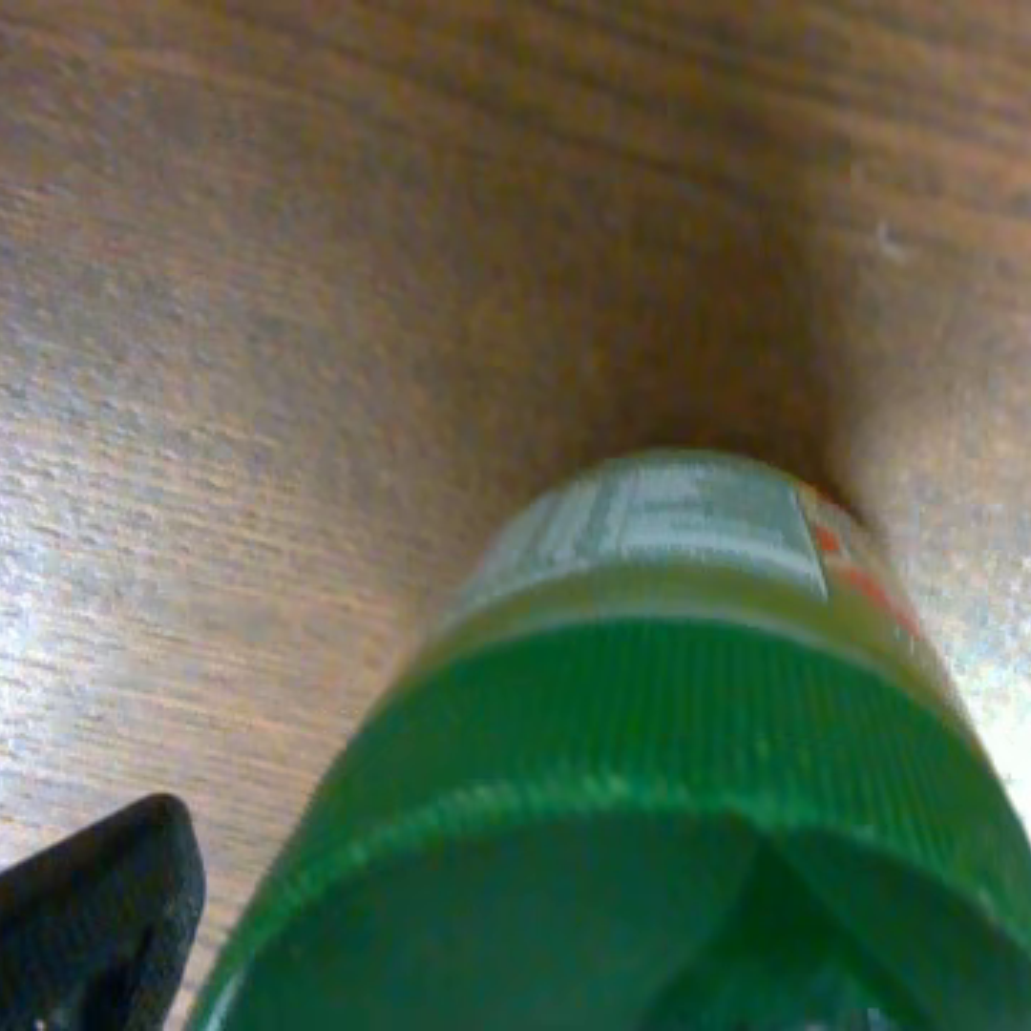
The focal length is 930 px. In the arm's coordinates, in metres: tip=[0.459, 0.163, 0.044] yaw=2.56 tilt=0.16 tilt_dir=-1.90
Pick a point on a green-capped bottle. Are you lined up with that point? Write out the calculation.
Green-capped bottle: at (654, 714)
Spot straight below the gripper: (672, 646)
Error right in the image ≈ 0.000 m
Error up in the image ≈ 0.029 m, ignoring height (the point only appears below the landing spot because of the viewpoint)
Image right, in the arm's axes = (cos(yaw), sin(yaw)) = (cos(2.56), sin(2.56)) = (-0.836, 0.549)
Image up, in the arm's axes = (-sin(yaw), cos(yaw)) = (-0.549, -0.836)
Move = error right × image right + error up × image up = 0.000 × (-0.836, 0.549) + 0.029 × (-0.549, -0.836) = (-0.016, -0.024) m
New position = tip + move = (0.459, 0.163) + (-0.016, -0.024) = (0.443, 0.139) m
Distance to move = √((-0.016)² + (-0.024)²) = 0.029 m
Lined up (within 0.02 m)? 0.029 ≥ 0.02, so no
